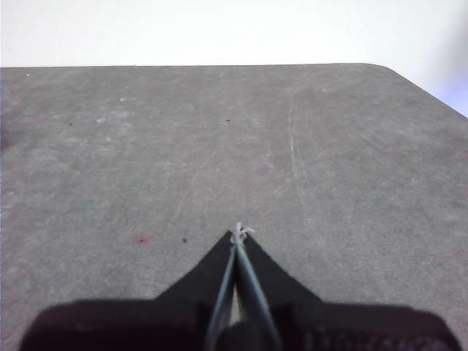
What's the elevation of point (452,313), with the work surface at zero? Around 0.000 meters.
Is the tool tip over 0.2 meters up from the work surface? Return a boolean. False.
